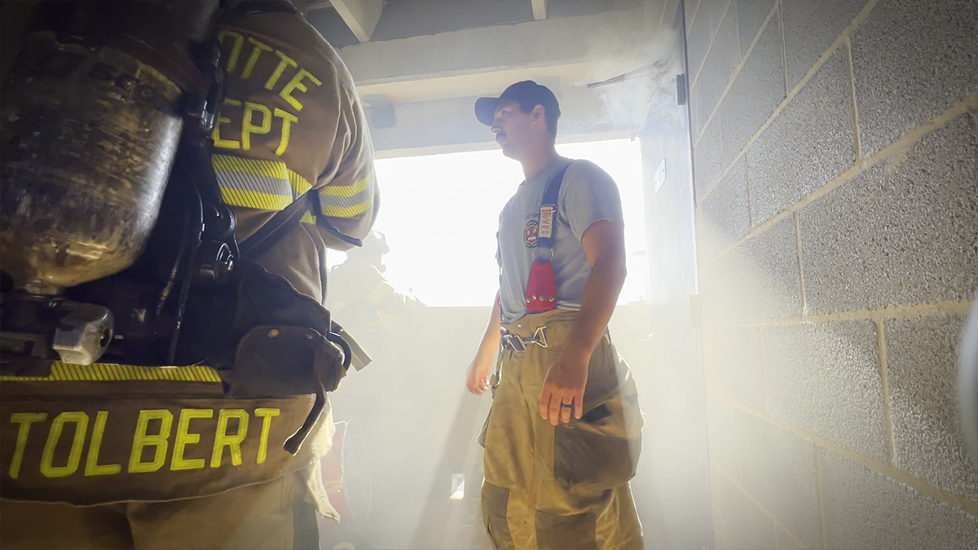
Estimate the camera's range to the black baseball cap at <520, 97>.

approximately 154.6 cm

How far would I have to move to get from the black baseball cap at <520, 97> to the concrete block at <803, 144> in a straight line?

approximately 78.0 cm

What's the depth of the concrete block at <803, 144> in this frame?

approximately 96.9 cm

